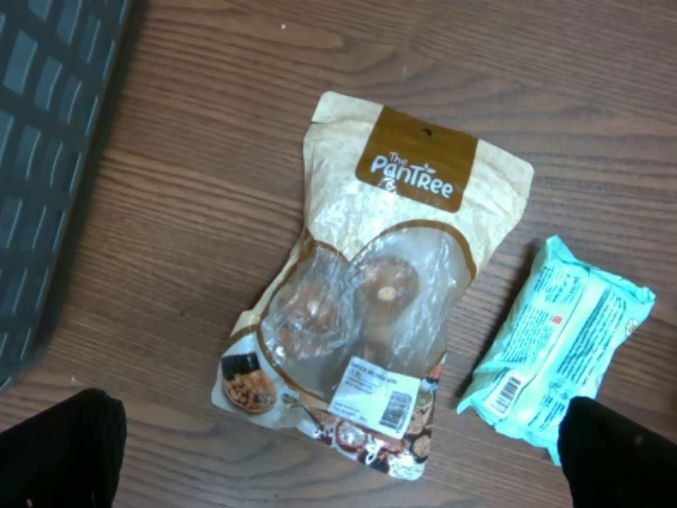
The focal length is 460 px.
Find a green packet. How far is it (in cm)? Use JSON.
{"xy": [581, 308], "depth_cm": 28.3}
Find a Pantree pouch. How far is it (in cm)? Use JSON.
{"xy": [415, 191], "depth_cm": 28.4}
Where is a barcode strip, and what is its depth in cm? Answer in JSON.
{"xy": [399, 401], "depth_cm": 27.6}
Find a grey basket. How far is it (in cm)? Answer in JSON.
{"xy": [4, 68], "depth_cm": 19.2}
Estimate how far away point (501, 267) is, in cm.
31.4
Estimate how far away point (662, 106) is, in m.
0.318
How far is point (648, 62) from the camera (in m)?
0.320
